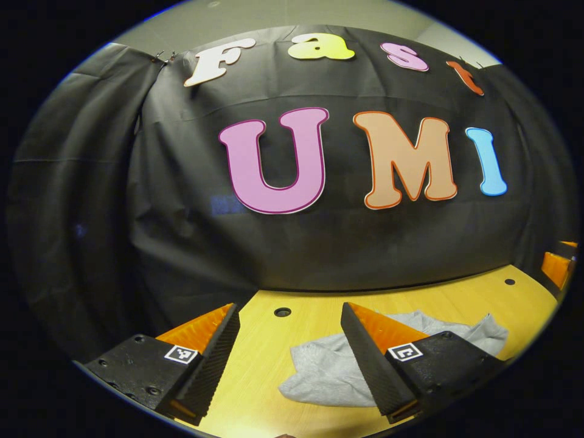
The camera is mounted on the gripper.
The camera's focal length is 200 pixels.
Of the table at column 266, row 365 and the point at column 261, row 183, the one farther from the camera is the point at column 261, row 183.
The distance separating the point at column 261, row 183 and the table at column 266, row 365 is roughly 45.5 centimetres.
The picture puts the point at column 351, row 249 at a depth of 46.7 centimetres.
